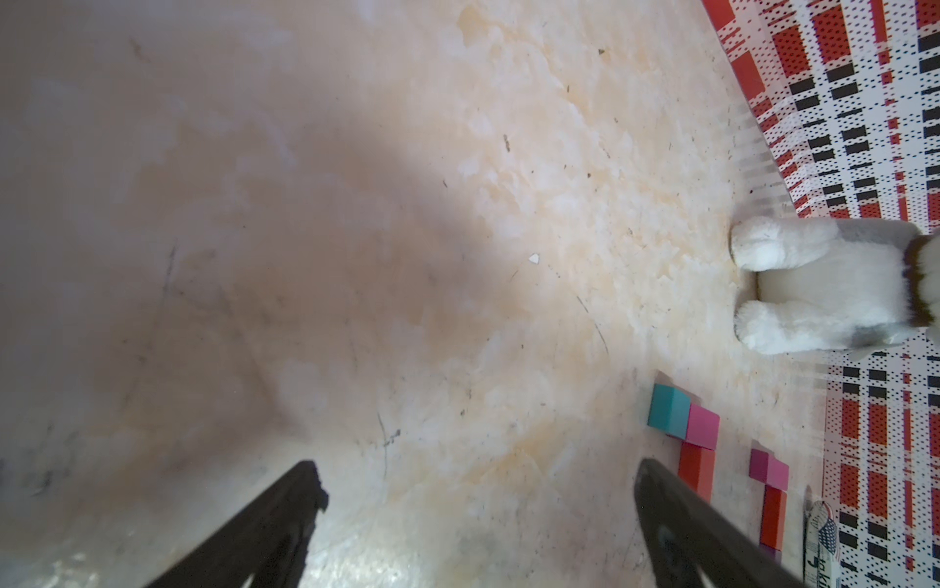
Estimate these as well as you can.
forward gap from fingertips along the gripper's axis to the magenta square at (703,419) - 0.129m
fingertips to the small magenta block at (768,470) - 0.441m
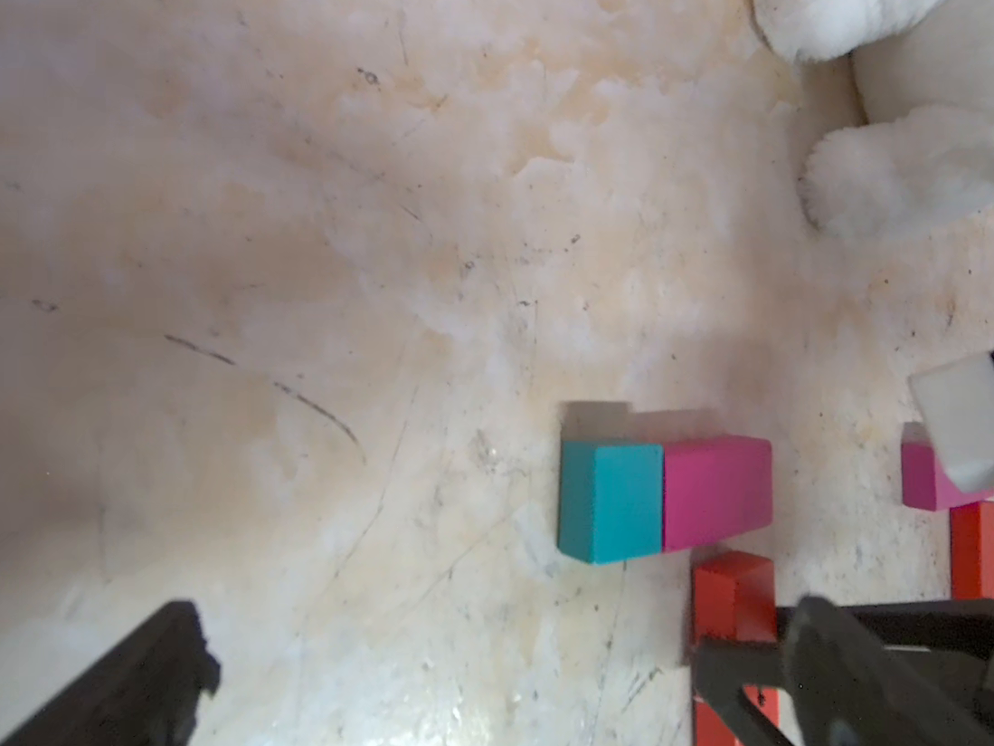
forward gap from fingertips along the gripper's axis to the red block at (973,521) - 0.185m
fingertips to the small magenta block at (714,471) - 0.126m
